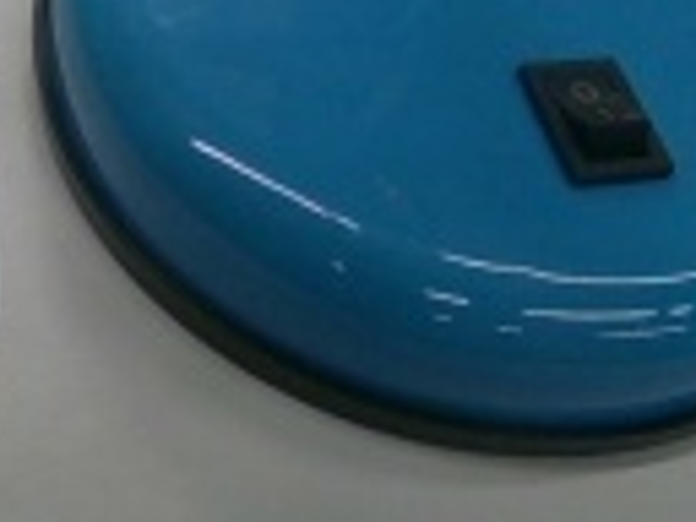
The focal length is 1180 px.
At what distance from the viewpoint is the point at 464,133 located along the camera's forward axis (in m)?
0.162

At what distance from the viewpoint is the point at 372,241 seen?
0.498 feet

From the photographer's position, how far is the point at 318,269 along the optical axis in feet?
0.500

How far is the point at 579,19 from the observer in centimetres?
17.8

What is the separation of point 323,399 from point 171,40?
5.3cm

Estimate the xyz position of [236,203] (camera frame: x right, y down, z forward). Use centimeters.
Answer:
(-1.5, -0.8, 15.4)

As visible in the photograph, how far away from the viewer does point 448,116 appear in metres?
0.163

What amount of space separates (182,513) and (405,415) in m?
0.032

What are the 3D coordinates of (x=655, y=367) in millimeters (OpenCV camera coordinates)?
(39, 13, 157)

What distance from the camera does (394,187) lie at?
15.5 centimetres

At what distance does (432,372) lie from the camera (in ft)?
0.512

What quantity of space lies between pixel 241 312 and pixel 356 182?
2.3 cm

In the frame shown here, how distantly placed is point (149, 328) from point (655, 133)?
0.075 m

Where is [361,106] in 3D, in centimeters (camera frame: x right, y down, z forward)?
(0.2, -2.1, 16.2)

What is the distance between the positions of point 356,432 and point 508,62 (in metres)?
0.056

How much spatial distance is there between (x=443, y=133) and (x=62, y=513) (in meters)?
0.070

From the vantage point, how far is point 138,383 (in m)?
0.160

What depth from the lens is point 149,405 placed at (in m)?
0.159
